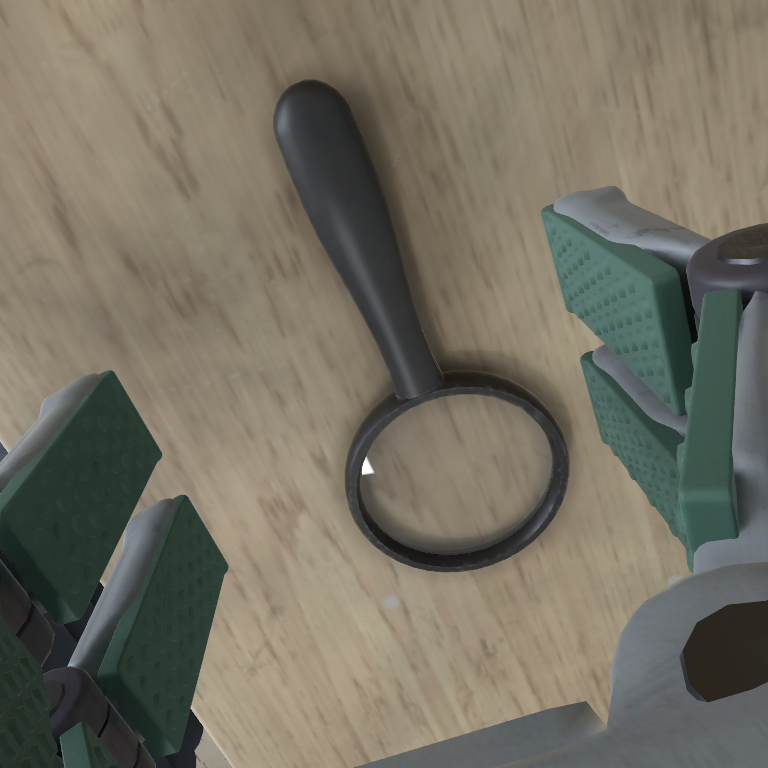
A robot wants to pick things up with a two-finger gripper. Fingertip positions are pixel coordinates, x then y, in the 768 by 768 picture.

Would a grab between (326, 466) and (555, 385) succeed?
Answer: Yes

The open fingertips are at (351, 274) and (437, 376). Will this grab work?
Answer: No

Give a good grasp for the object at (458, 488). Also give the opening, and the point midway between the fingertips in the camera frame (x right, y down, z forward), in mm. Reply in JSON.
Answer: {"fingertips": [[345, 363], [512, 337]], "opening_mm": 59, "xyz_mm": [16, -12, 249]}

